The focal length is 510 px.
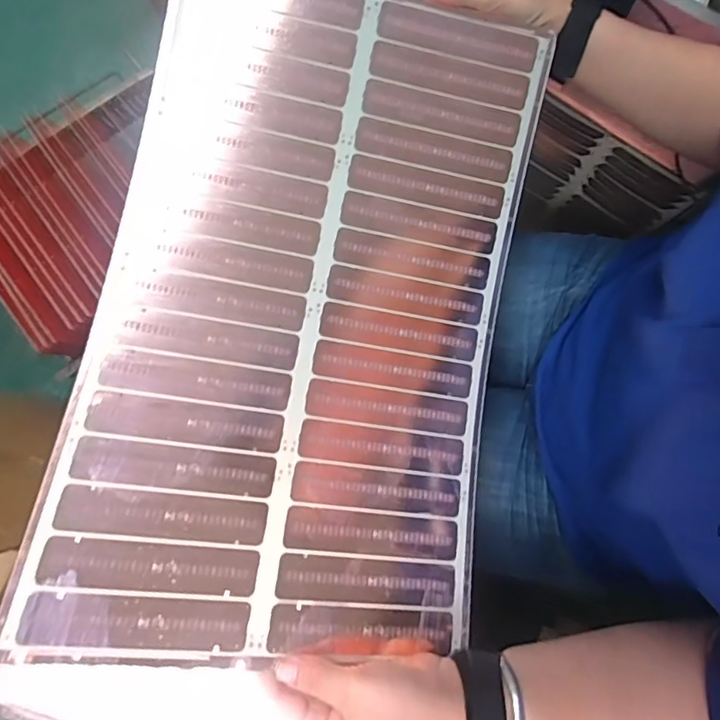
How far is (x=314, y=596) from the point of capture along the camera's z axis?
397 millimetres

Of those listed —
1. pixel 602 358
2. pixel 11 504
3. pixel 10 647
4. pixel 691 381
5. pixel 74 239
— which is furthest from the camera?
pixel 74 239

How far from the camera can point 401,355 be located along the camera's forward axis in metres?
0.43

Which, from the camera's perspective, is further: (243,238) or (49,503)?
(243,238)

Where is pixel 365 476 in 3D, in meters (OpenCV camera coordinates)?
(0.006, 0.089, 0.421)

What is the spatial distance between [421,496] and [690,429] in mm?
209

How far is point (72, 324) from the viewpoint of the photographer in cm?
77.6

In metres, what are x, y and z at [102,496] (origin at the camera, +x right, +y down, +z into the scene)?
(-0.173, 0.089, 0.379)

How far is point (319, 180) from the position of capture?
0.41 meters

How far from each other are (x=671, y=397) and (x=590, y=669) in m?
0.20

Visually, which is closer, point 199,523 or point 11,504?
point 199,523

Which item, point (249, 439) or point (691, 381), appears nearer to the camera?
point (691, 381)

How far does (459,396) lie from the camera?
1.450 feet

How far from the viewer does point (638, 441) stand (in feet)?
1.10

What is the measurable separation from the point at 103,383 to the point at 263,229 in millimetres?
163

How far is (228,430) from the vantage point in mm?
404

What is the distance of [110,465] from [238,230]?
0.19 metres

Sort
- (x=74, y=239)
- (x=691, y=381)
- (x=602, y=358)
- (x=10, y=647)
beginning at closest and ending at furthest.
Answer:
1. (x=691, y=381)
2. (x=10, y=647)
3. (x=602, y=358)
4. (x=74, y=239)

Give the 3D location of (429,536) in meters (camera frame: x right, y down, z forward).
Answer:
(0.057, 0.135, 0.424)

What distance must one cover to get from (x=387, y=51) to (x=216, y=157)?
166mm

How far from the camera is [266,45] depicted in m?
0.39

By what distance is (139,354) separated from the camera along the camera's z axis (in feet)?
1.30

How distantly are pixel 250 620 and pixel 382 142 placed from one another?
0.37 metres
